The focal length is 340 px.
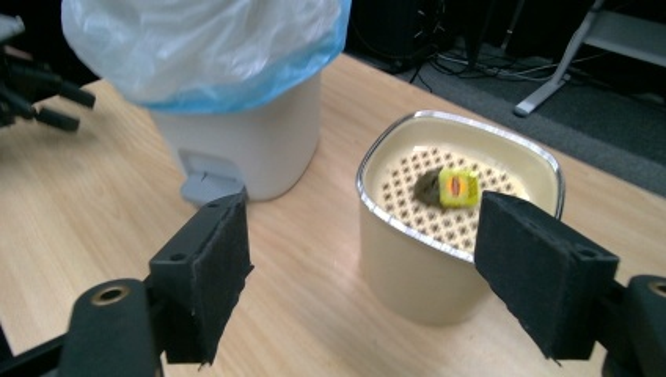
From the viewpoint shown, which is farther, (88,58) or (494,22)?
(494,22)

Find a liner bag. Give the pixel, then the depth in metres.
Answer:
(204, 47), 0.242 metres

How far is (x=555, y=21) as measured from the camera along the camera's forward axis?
72.98 inches

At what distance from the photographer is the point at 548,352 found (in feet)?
0.228

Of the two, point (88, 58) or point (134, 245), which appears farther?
point (134, 245)

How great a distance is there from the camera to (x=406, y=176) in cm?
29.5

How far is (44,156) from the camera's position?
17.96 inches

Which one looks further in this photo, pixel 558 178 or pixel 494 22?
pixel 494 22

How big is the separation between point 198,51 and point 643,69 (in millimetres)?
2293

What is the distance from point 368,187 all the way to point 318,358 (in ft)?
0.507

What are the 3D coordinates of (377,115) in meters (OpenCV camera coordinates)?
(0.070, -0.112, 0.527)

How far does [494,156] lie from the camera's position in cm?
30.3

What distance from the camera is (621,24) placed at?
60.74 inches

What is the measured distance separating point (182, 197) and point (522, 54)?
2.272m

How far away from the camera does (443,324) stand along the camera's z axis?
1.004ft

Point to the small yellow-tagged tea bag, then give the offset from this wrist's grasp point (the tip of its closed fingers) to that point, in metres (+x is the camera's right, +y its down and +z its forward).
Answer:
(456,189), offset (0.088, -0.006, 0.155)

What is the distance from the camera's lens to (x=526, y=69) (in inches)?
76.21

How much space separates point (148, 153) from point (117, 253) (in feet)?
0.524

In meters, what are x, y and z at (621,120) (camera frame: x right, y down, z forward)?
(1.401, -0.330, 1.643)
